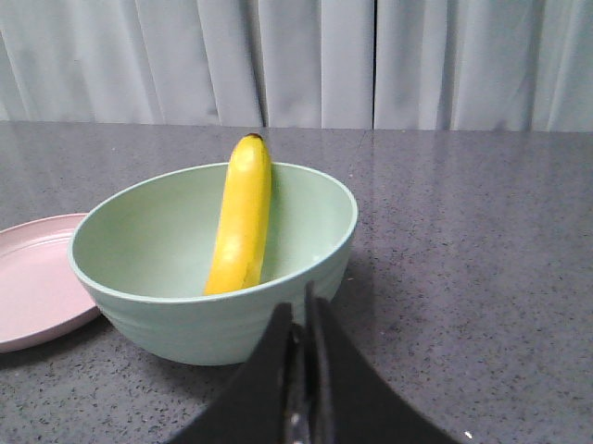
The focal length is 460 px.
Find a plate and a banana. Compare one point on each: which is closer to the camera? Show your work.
Plate: at (46, 302), depth: about 40.4 cm
Banana: at (237, 259), depth: about 34.4 cm
Compare the depths: 34.4 < 40.4
Closer: banana
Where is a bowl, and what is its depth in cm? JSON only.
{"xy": [141, 250], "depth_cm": 38.1}
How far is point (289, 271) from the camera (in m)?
0.405
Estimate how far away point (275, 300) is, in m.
0.256
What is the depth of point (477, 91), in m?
0.716
